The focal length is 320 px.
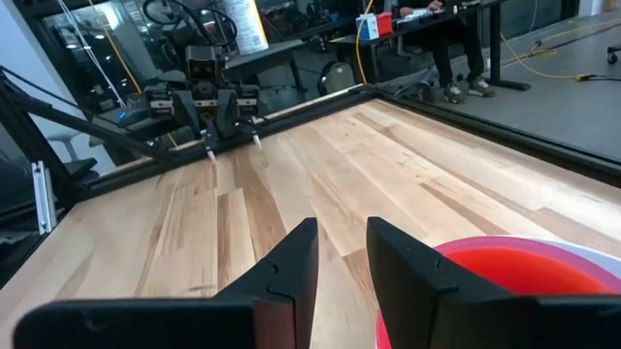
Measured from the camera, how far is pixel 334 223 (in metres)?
0.387

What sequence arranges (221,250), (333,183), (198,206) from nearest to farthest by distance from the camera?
(221,250) < (333,183) < (198,206)

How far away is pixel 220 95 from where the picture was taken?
1.759ft

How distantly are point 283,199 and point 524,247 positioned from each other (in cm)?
32.7

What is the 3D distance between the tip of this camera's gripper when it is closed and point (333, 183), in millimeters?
363

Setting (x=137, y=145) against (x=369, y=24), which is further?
(x=369, y=24)

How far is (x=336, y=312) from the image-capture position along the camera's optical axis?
0.900 ft

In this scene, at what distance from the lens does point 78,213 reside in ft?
2.068

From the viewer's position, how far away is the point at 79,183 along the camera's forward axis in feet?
2.295

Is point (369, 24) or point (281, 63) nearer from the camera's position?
point (281, 63)

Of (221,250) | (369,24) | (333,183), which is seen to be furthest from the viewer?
(369,24)

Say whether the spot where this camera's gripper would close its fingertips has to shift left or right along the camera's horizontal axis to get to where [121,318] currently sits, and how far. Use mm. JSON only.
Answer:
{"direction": "left", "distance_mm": 32}

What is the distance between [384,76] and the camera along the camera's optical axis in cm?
451.4

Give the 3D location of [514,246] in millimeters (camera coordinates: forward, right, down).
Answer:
(203, 129, 46)

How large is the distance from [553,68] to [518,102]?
0.980 m

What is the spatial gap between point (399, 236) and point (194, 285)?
0.326 metres

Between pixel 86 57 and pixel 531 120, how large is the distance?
4.356 metres

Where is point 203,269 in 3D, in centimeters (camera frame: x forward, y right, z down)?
(37.1, -13.4, 11.0)

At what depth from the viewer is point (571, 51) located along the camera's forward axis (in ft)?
12.806

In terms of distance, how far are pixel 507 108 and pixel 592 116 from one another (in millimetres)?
666

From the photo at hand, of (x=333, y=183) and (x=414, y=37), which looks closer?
(x=333, y=183)

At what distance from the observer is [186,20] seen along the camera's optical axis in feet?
1.755

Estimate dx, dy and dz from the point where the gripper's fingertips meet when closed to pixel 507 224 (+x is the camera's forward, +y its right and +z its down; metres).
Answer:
(0.203, 0.180, 0.029)

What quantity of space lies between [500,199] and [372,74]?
3.676m

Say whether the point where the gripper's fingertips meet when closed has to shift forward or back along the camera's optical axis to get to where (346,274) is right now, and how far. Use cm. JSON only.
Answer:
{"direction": "forward", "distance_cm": 20.0}

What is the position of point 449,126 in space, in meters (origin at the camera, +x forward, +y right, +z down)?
(0.546, 0.231, -0.088)

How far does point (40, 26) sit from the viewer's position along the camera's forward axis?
3050 mm
